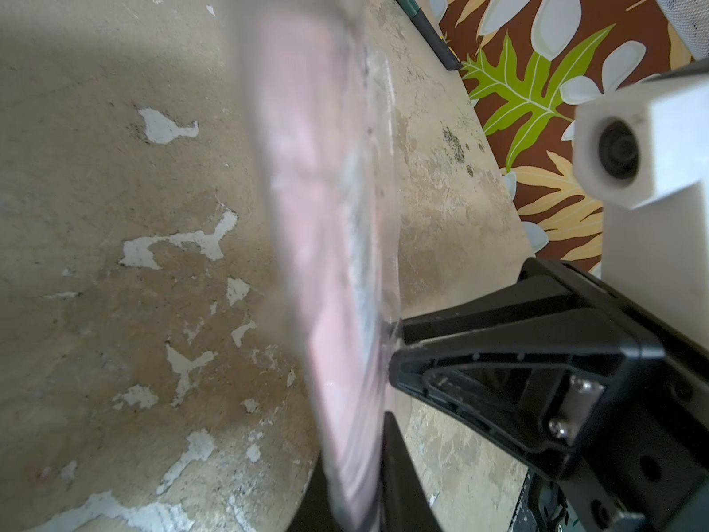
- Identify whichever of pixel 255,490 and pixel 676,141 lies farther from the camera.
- pixel 255,490
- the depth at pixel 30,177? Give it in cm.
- 13.5 cm
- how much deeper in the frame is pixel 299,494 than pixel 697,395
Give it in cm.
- 8.0 cm
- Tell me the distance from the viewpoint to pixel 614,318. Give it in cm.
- 10.3 cm
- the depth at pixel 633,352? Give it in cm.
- 9.4 cm
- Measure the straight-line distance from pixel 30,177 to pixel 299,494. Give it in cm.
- 19.3 cm
